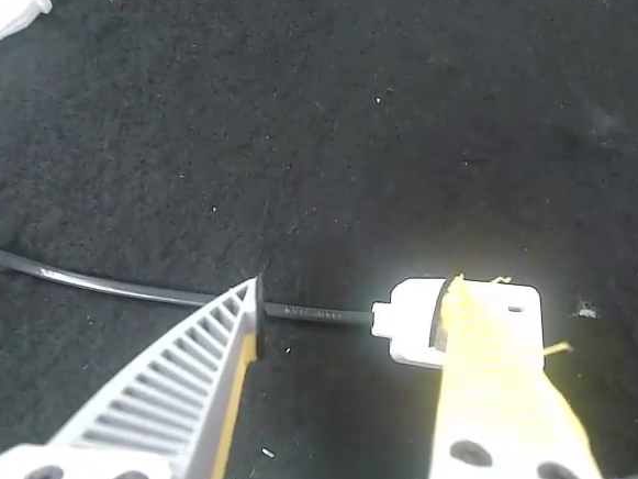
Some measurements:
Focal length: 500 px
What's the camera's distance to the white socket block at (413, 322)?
~16.3 cm
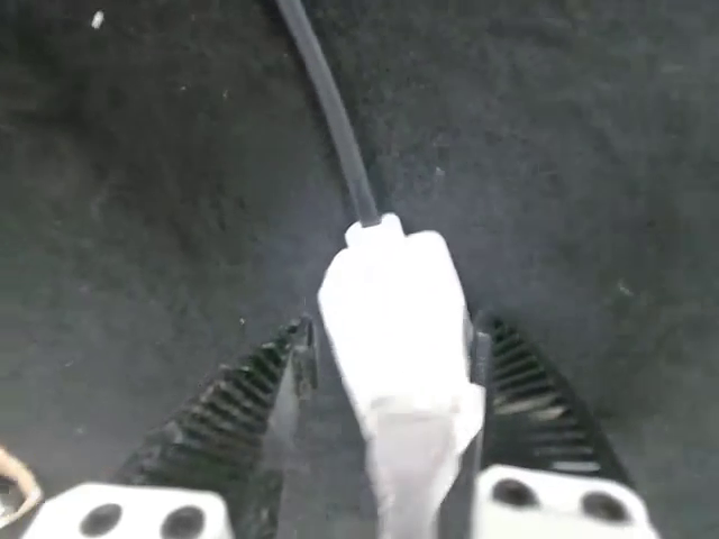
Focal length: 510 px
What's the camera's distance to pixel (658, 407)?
~13.7 cm
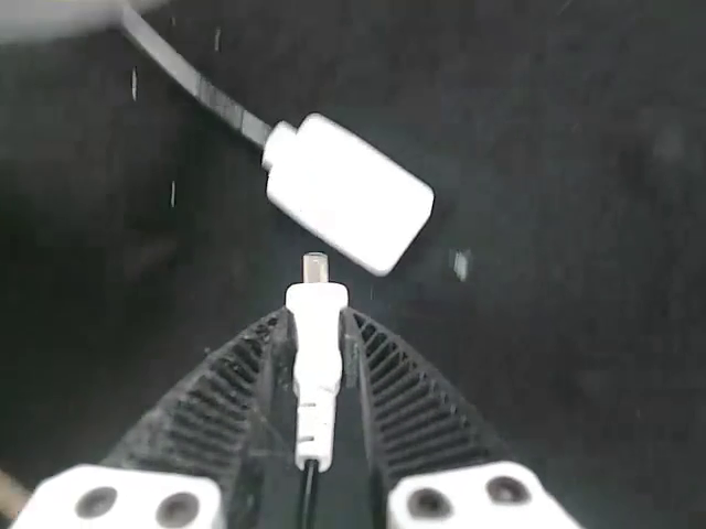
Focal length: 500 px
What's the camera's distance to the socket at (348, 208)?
~16.1 cm
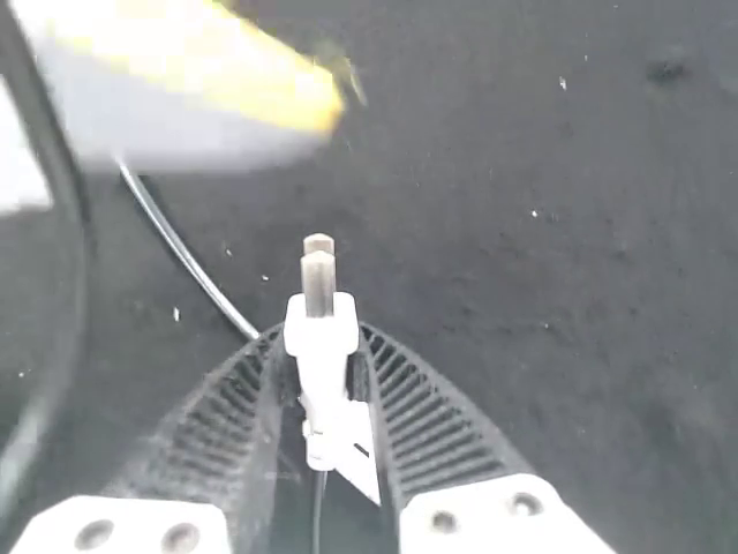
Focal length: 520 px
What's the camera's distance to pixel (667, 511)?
~17.9 cm
